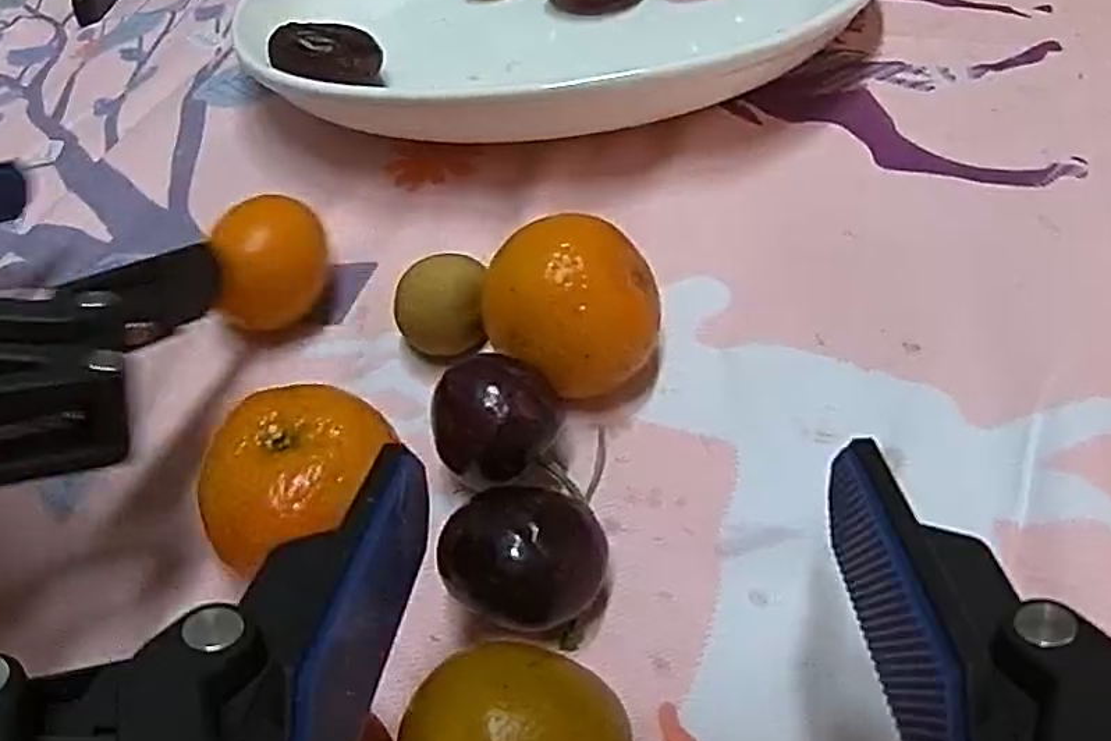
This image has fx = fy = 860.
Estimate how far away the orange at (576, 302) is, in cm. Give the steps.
Actual span ≈ 4.1 cm
Edge pixels: (499, 248), (652, 356)
Span in pixels = sqrt((652 - 499)^2 + (356 - 248)^2) = 187 px
Distance = focal length * actual span / span in pixels = 860 * 4.1 / 187 = 18.9 cm
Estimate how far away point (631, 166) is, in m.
0.259
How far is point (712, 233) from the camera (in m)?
0.233
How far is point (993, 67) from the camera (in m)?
0.285
